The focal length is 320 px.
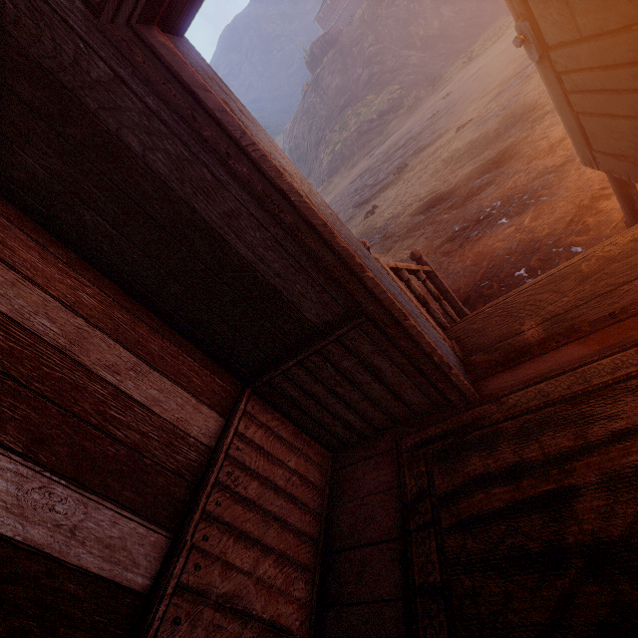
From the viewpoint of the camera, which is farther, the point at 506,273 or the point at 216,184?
the point at 506,273

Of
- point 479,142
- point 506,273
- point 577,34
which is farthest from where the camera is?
point 479,142

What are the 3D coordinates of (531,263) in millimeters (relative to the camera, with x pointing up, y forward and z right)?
(627, 3617, 2413)

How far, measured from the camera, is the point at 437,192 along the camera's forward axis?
7355 mm

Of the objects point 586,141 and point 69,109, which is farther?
point 586,141

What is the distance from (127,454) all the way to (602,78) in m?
3.11

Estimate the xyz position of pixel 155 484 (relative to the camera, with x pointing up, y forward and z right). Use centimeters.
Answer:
(-74, 143, -73)

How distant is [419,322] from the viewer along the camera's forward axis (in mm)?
1738

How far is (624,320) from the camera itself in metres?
1.55

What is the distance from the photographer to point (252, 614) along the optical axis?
1418mm

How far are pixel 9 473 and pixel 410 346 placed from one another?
168cm

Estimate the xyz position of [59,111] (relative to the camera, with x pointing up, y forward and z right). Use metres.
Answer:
(0.85, 1.31, -1.07)

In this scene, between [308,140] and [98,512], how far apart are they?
36.5 meters

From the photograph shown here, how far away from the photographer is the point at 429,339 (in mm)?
1653

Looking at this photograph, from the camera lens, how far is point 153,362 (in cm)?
172

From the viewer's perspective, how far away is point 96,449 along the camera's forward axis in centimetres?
133

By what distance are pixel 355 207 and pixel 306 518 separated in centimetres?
1226

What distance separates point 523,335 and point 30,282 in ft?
8.36

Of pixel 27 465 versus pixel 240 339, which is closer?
pixel 27 465

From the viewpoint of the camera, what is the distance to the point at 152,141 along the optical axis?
4.36 feet

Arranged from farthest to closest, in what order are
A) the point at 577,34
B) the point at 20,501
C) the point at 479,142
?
the point at 479,142
the point at 577,34
the point at 20,501

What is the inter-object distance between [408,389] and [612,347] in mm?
980

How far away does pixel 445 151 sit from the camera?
8.92 metres
